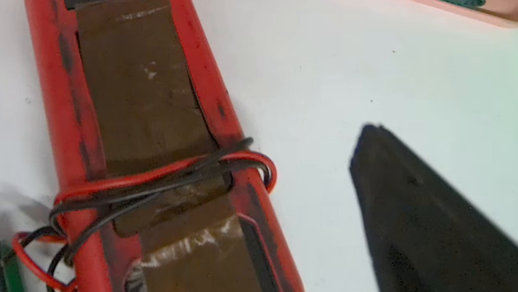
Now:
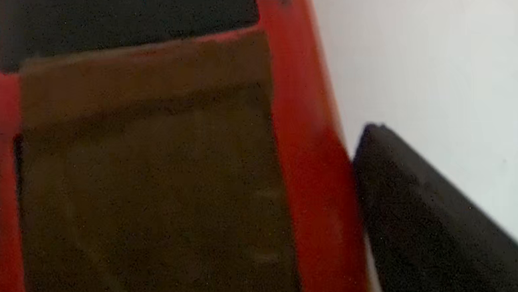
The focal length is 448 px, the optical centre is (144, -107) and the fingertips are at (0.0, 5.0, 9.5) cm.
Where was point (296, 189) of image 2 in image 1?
[184, 43]
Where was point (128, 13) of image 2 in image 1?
out of view
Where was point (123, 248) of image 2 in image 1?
[121, 66]
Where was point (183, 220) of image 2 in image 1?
[142, 56]
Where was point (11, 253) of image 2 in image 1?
[79, 70]
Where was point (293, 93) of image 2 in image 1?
[179, 9]
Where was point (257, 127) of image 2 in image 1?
[167, 23]
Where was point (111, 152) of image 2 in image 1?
[112, 34]
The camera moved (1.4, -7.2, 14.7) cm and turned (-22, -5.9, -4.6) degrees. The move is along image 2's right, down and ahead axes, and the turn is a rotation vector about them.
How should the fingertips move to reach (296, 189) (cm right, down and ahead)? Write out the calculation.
In image 1: (184, 43)
Lens distortion: small
With the camera's turn undone = (184, 43) rotated by (22, 5.9, 4.6) degrees = (223, -129)
Parallax in y = -129 - 189 = -318 px
Pixels from centre = -129 - (-107) = -22 px
Depth = (focal length · move down - pixels from centre · move ahead) / parallax = (448 · (-7.2) - (-22) · 14.7) / (-318) = (-3225.6 - (-323.4)) / (-318) = -2902.2 / (-318) = 9.1 cm
Right of the camera ≈ 3.1 cm
Down from the camera ≈ 5.7 cm
Offset = (right, down, depth) - fingertips = (3.1, 5.7, 9.1) - (0.0, 5.0, 9.5) = (3.1, 0.7, -0.4) cm
Would the fingertips close on that exact spot? maybe
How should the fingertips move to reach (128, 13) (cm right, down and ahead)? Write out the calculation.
In image 1: out of view, so can't triangulate
Depth by eye ≈ 8.8 cm
Right of the camera ≈ -0.3 cm
Down from the camera ≈ 2.2 cm
Offset = (right, down, depth) - fingertips = (-0.3, 2.2, 8.8) - (0.0, 5.0, 9.5) = (-0.3, -2.8, -0.7) cm
Would the fingertips close on that exact spot? no
